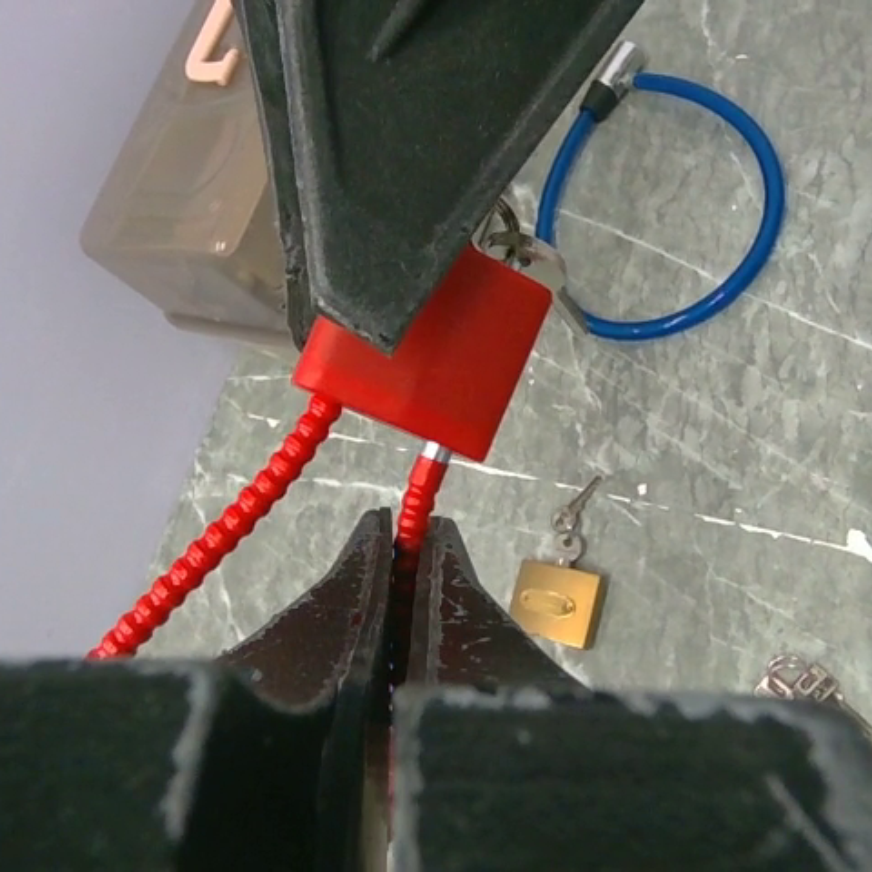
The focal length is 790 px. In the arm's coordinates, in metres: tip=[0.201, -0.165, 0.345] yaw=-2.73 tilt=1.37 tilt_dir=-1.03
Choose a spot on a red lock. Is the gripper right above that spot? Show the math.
Red lock: at (433, 389)
Spot straight below the gripper: (798, 711)
Gap right in the picture ≈ 0.019 m, ignoring height (the point only appears left of the landing spot because of the viewpoint)
Gap up in the picture ≈ 0.014 m
Picture right, in the arm's axes = (cos(yaw), sin(yaw)) = (cos(-2.73), sin(-2.73)) = (-0.916, -0.400)
Picture up, in the arm's axes = (-sin(yaw), cos(yaw)) = (0.400, -0.916)
Move = gap right × picture right + gap up × picture up = 0.019 × (-0.916, -0.400) + 0.014 × (0.400, -0.916) = (-0.012, -0.020) m
Target = tip + move = (0.201, -0.165) + (-0.012, -0.020) = (0.189, -0.185) m
Length of the move = √((-0.012)² + (-0.020)²) = 0.023 m
Lined up (within 0.02 m)? 0.023 ≥ 0.02, so no
